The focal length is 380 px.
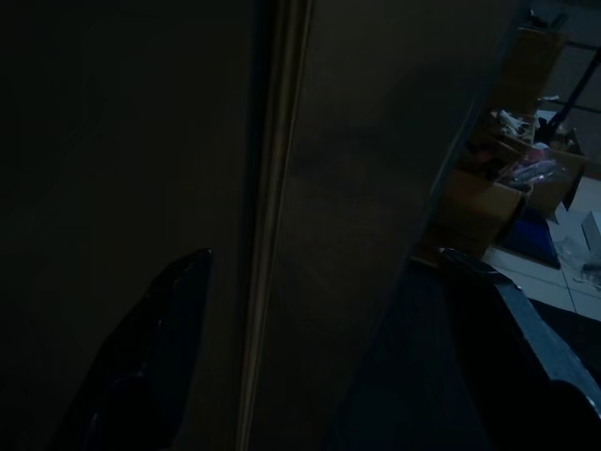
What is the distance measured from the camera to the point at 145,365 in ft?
0.221

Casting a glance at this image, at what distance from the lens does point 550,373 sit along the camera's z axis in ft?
0.209

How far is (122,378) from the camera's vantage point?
0.213 ft

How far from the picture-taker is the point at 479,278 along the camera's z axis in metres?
0.085

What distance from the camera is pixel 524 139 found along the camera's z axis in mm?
924

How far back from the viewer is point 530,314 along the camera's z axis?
0.075m

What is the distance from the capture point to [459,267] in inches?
3.75

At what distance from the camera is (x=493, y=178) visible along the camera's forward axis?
37.54 inches

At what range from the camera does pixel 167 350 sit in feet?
0.248
